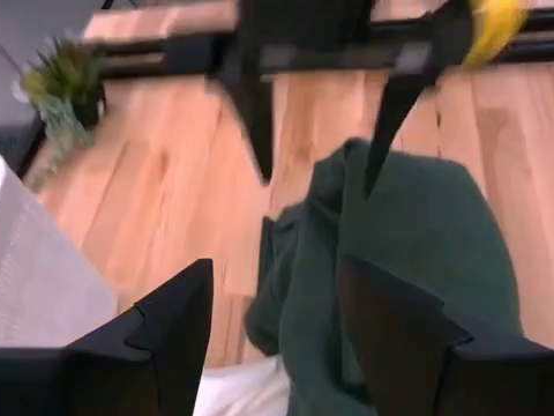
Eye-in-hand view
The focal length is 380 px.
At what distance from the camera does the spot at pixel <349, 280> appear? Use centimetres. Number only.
9.7
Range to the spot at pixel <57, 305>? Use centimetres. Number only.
26.4
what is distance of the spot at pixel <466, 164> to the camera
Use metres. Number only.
0.416
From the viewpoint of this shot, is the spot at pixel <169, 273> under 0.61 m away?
yes
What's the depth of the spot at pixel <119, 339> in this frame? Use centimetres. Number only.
5.9
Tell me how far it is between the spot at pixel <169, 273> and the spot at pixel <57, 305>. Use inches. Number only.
5.5
